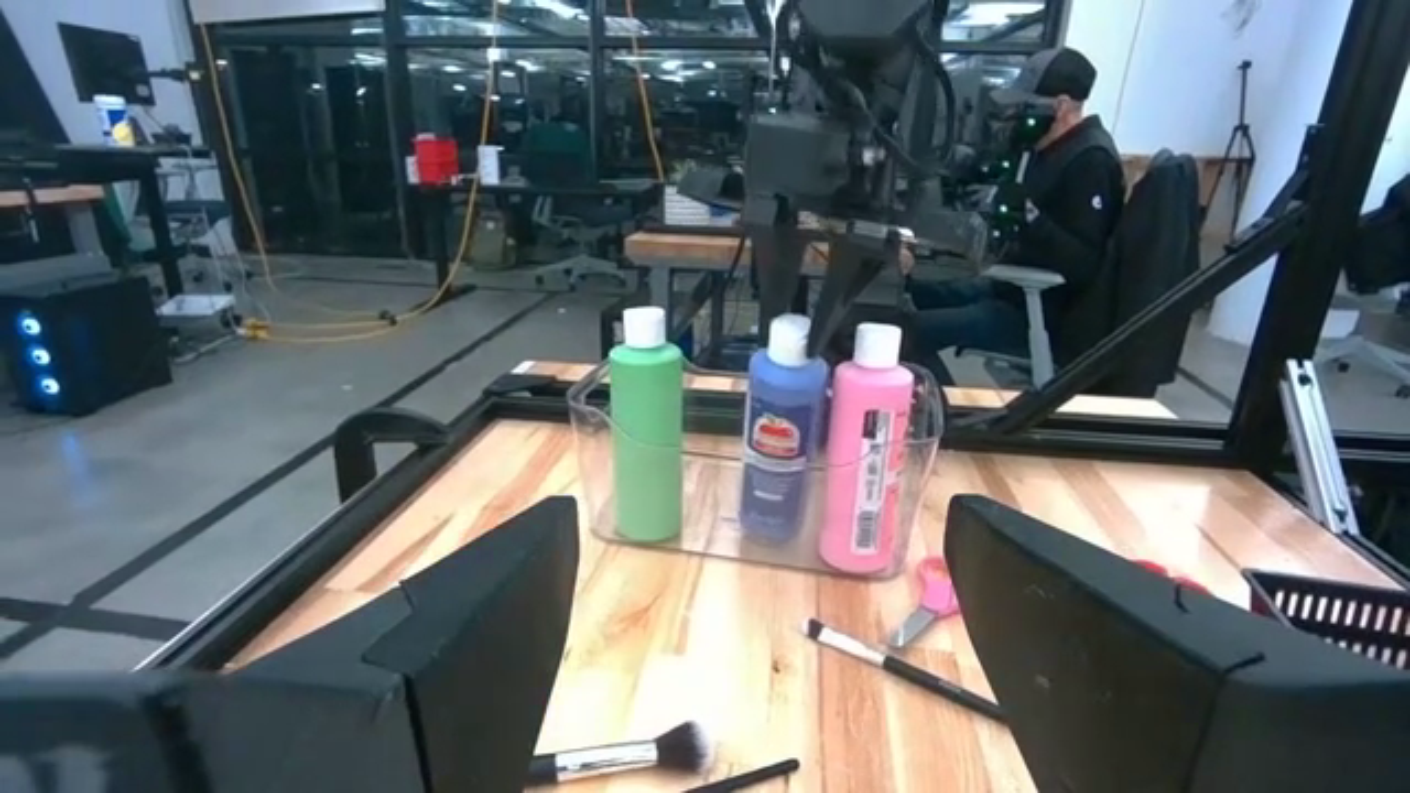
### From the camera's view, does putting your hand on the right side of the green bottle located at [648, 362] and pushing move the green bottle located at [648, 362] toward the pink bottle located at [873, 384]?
no

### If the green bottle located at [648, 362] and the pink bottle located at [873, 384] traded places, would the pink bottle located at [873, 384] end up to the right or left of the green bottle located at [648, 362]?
left

